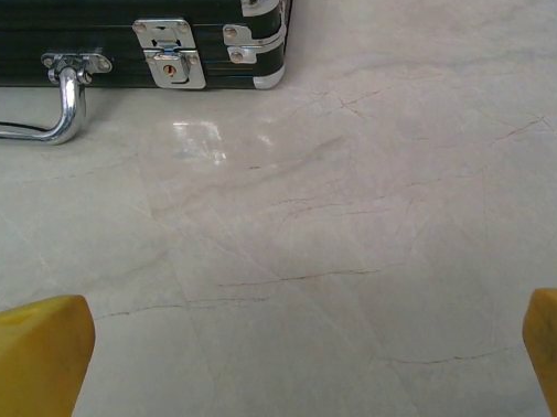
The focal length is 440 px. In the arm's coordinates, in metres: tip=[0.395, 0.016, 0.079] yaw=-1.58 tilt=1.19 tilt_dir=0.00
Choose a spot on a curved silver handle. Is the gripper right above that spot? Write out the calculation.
Curved silver handle: at (71, 119)
Spot straight below the gripper: (314, 394)
Offset right in the picture ≈ -0.115 m
Offset up in the picture ≈ 0.119 m
Picture right, in the arm's axes = (cos(yaw), sin(yaw)) = (cos(-1.58), sin(-1.58)) = (-0.009, -1.000)
Picture up, in the arm's axes = (-sin(yaw), cos(yaw)) = (1.000, -0.009)
Move = offset right · picture right + offset up · picture up = -0.115 · (-0.009, -1.000) + 0.119 · (1.000, -0.009) = (0.120, 0.114) m
Target = tip + move = (0.395, 0.016) + (0.120, 0.114) = (0.515, 0.130) m
Distance to move = √(0.120² + 0.114²) = 0.166 m
Lined up (within 0.02 m)? 0.166 ≥ 0.02, so no
